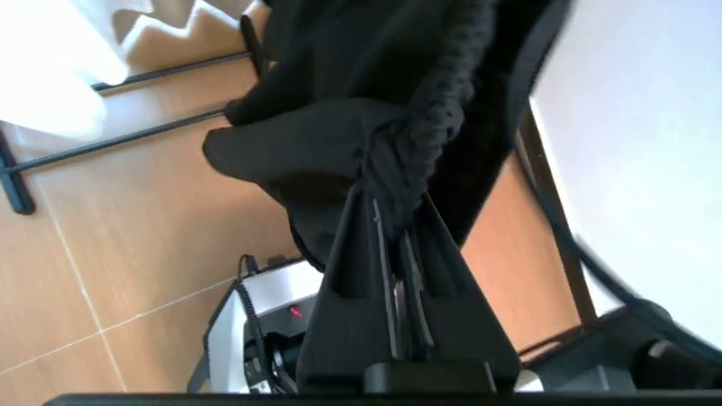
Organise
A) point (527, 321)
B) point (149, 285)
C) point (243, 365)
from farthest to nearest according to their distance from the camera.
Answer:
point (527, 321) > point (149, 285) > point (243, 365)

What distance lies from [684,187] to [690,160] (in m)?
0.084

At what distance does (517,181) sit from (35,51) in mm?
1502

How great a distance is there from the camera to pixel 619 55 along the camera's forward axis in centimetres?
109.1

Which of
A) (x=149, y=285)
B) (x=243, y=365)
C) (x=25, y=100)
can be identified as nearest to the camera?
(x=25, y=100)

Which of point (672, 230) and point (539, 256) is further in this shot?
point (539, 256)

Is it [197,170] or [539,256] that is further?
[539,256]

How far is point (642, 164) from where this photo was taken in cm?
112.8

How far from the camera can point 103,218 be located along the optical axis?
1058 millimetres

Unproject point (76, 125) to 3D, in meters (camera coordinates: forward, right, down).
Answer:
(0.682, -0.525, -0.145)

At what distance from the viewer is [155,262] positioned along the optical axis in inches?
42.72

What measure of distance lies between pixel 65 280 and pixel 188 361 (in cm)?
40.6

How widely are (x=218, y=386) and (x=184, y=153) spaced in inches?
27.29

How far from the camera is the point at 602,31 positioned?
111.4 cm

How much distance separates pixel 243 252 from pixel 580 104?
4.033ft

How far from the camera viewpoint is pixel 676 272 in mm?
1137

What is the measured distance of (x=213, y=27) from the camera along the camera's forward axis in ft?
3.949

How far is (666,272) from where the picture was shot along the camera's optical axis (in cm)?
116.2

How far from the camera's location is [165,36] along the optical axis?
1154 millimetres

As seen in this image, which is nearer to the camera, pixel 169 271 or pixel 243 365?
pixel 243 365

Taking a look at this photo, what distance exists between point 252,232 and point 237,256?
86 mm

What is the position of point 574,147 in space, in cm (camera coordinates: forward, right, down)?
(132.7, 78.1, -20.3)

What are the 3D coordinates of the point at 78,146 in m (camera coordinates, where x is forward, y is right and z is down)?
(1.053, -0.804, -0.165)
